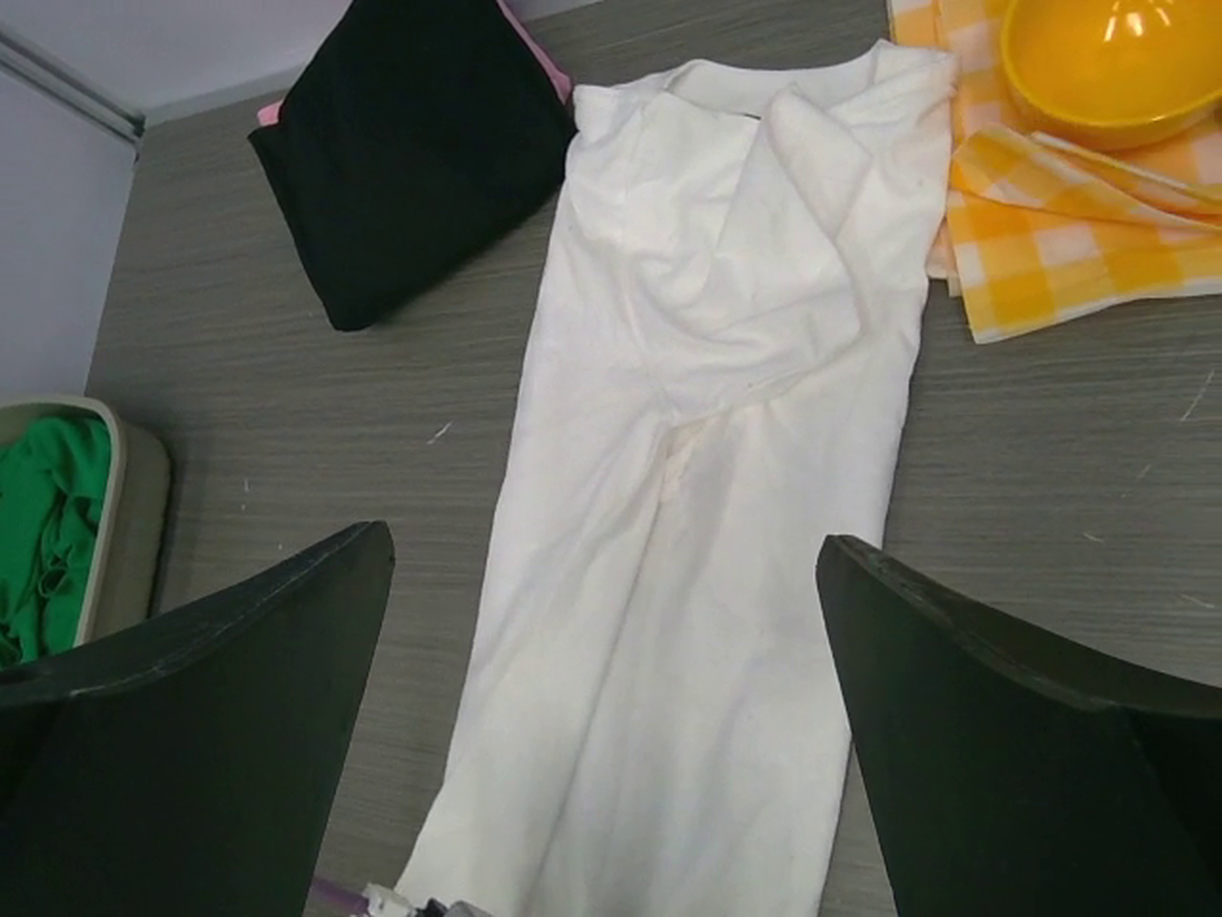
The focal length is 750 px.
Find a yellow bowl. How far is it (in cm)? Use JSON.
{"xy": [1110, 75], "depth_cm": 36.7}
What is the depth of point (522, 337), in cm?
51.0
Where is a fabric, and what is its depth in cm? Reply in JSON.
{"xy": [417, 142], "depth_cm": 51.7}
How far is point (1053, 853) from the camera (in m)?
0.072
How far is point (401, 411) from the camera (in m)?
0.539
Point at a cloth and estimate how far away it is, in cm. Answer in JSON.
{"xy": [652, 746], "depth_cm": 41.6}
